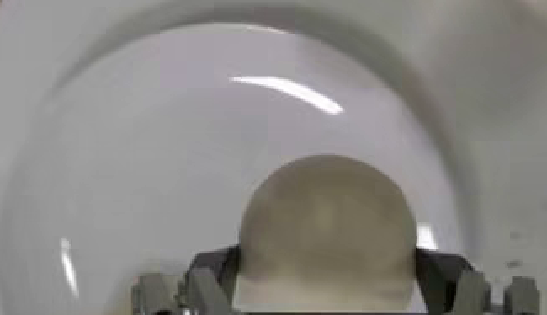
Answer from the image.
Prompt: Depth to pixel 529,24, please.
Response: about 15.0 inches

Prompt: Work out how far pixel 132,202 is from the white plate near 118,182.
Response: about 0.7 inches

Prompt: Distance of the white plate near 118,182 from the lens?
Response: about 15.5 inches

Prompt: Distance, pixel 68,184 to pixel 233,209?
Response: about 4.5 inches

Prompt: How far is pixel 362,90 from where the picture was taken?
Response: about 14.5 inches

Prompt: Tell me the distance between the camera and pixel 68,184.
Response: about 15.4 inches

Prompt: I want to know how far pixel 132,202 is from the camera.
Response: about 15.6 inches

